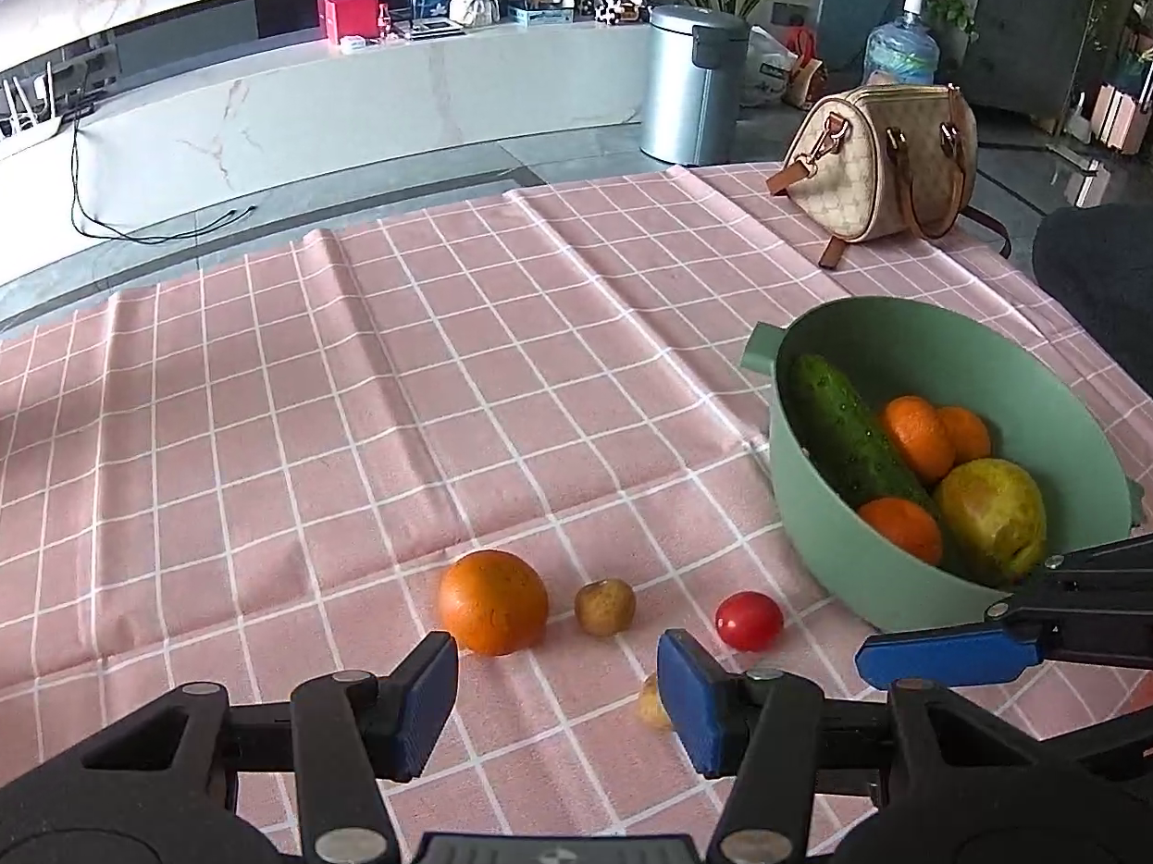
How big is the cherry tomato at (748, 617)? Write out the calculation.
Real span ≈ 2.6 cm
Edge pixels: (748, 590), (748, 653)
Span in the image = 653 - 590 = 63 px
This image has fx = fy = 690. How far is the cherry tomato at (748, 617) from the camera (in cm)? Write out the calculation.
Distance from the camera = focal length × real span / span in the image = 690 × 2.6 / 63 = 28.5 cm
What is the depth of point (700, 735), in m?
0.107
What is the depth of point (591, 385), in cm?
39.2
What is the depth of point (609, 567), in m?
0.310
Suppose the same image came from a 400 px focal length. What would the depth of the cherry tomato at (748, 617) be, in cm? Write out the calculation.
Distance from the camera = focal length × real span / span in the image = 400 × 2.6 / 63 = 16.5 cm
